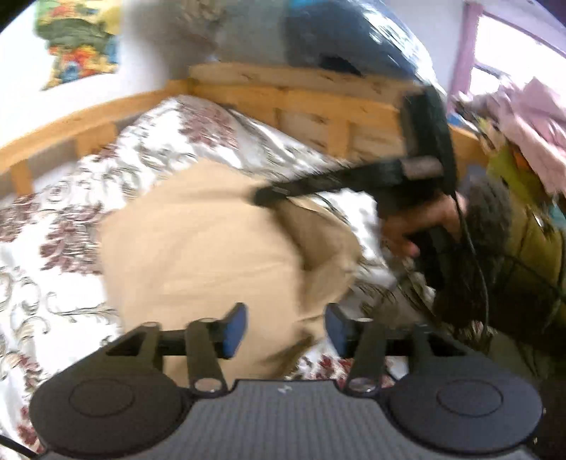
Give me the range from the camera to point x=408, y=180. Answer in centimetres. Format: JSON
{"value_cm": 18.3}
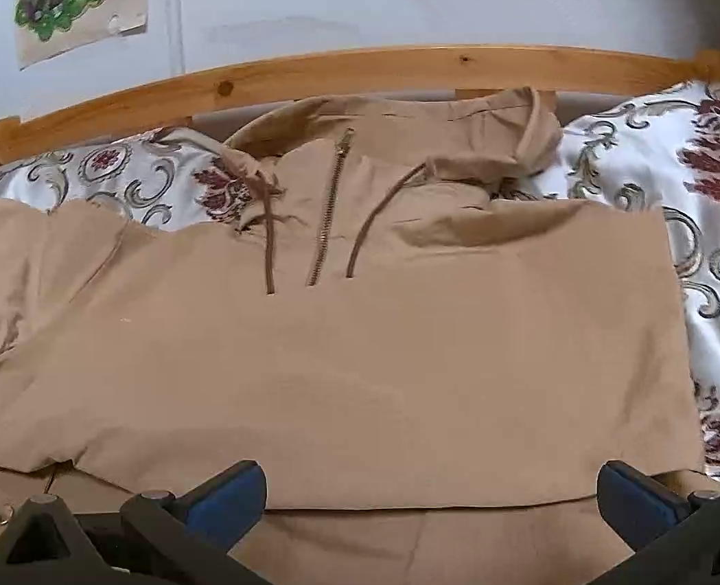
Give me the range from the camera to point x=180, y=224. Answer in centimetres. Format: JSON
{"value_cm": 53.8}
